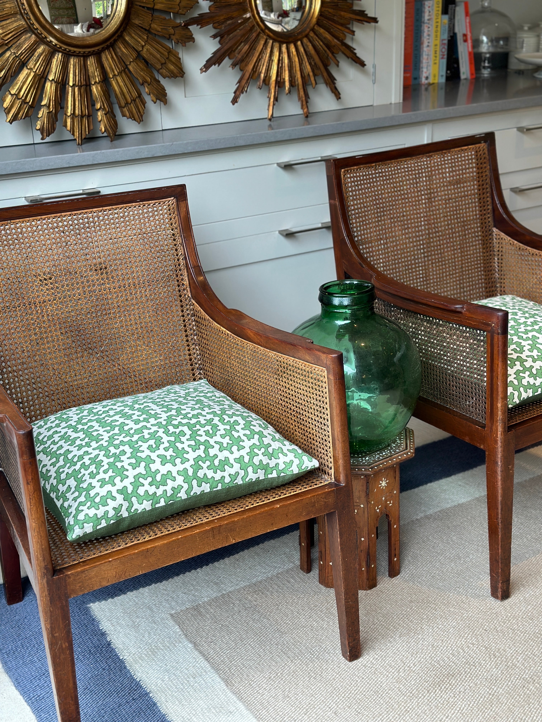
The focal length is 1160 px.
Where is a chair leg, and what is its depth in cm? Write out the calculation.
Location: (500, 511)
Endpoints: (499, 598), (504, 433)
Span in the image = sqrt((504 - 499)**2 + (598 - 433)**2) = 165 px
Actual span ~ 35.1 cm
Distance = focal length * actual span / span in the image = 1160 * 35.1 / 165 = 246.8 cm
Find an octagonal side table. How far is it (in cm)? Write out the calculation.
Location: (369, 512)
Endpoints: (332, 586), (407, 427)
Span in the image = sqrt((407 - 332)**2 + (586 - 427)**2) = 176 px
Actual span ~ 38.0 cm
Distance = focal length * actual span / span in the image = 1160 * 38.0 / 176 = 250.5 cm
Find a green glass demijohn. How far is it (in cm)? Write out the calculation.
Location: (367, 363)
Endpoints: (340, 281), (393, 438)
Span in the image = sqrt((393 - 340)**2 + (438 - 281)**2) = 166 px
Actual span ~ 35.0 cm
Distance = focal length * actual span / span in the image = 1160 * 35.0 / 166 = 244.6 cm
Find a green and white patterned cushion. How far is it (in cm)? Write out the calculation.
Location: (157, 458)
Endpoints: (40, 473), (315, 460)
Span in the image = sqrt((315 - 40)**2 + (473 - 460)**2) = 275 px
Actual span ~ 52.1 cm
Distance = focal length * actual span / span in the image = 1160 * 52.1 / 275 = 219.8 cm
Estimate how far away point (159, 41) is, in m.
3.106
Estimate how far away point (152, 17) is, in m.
3.063
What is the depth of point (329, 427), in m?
2.239
